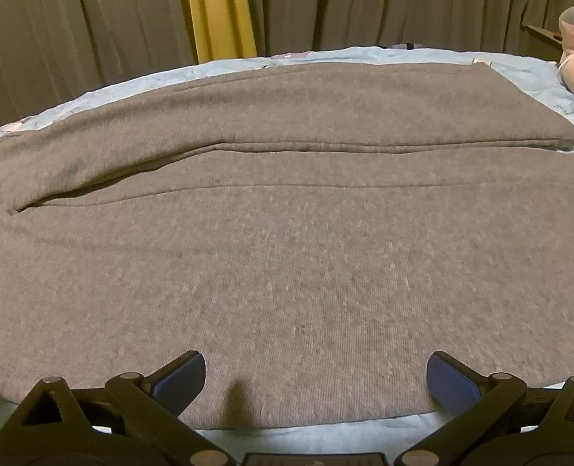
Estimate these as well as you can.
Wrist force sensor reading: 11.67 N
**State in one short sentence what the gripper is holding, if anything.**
The gripper is open and isn't holding anything.

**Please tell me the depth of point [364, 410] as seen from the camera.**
16.9cm

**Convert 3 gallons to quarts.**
12 quarts

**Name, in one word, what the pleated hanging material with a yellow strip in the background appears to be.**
Curtain

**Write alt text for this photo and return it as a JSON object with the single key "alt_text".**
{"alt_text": "A large piece of brown fabric with a folded-over upper edge lies on a pale blue cover, with black gripper fingers in the foreground and drapes behind."}

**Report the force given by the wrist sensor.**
11.67 N

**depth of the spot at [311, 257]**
24.5cm

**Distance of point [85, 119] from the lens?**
40.3cm

